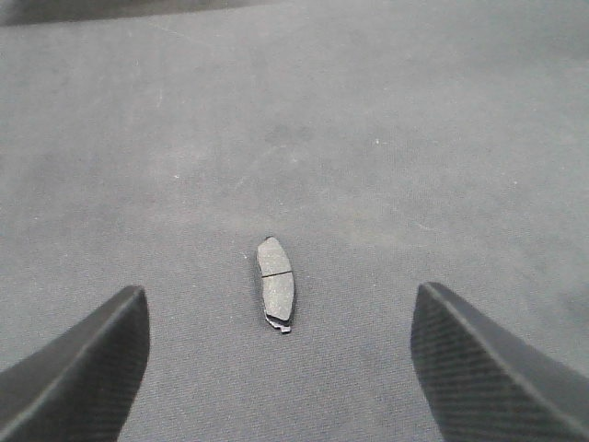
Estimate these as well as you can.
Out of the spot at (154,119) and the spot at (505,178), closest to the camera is the spot at (505,178).
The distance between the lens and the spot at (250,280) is 0.494 metres.
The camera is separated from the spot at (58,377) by 0.077 metres.
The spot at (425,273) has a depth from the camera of 0.493 metres.
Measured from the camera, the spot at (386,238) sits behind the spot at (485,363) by 0.443 metres.
